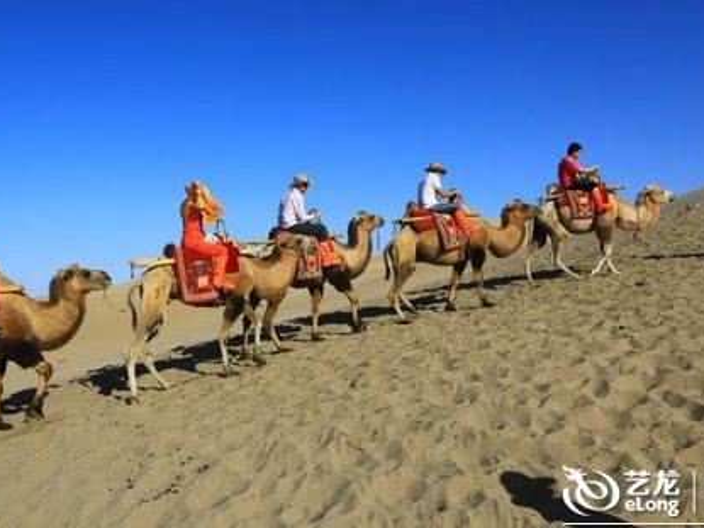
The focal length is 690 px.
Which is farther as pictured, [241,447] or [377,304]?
[377,304]

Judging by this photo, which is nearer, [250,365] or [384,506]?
[384,506]

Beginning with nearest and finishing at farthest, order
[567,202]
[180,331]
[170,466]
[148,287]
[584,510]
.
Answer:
1. [584,510]
2. [170,466]
3. [148,287]
4. [567,202]
5. [180,331]

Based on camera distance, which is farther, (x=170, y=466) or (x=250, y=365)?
(x=250, y=365)

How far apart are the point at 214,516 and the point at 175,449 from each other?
2.11 metres

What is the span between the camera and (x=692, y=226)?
2260 cm

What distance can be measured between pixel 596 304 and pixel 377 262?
31.3m

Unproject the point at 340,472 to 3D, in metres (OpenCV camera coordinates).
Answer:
(-0.11, 1.91, 6.29)

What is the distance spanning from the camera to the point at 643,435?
20.3 ft

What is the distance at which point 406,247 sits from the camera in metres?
13.6

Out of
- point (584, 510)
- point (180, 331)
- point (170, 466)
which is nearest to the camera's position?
point (584, 510)

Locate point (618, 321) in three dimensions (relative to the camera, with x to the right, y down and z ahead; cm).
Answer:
(375, 81, 981)

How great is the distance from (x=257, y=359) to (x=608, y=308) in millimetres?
5695

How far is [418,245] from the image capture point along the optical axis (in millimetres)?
13823

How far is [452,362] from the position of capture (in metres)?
9.05

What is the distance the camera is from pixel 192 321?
26.1m

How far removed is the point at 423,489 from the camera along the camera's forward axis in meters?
5.74

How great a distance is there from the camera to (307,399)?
8642 millimetres

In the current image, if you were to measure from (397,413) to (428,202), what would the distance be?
7.22 meters

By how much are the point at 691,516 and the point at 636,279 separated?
30.3 ft

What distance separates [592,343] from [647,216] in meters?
9.62

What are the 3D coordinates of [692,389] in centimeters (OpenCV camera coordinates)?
(341, 126, 699)

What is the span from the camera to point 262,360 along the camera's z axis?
11.4 metres
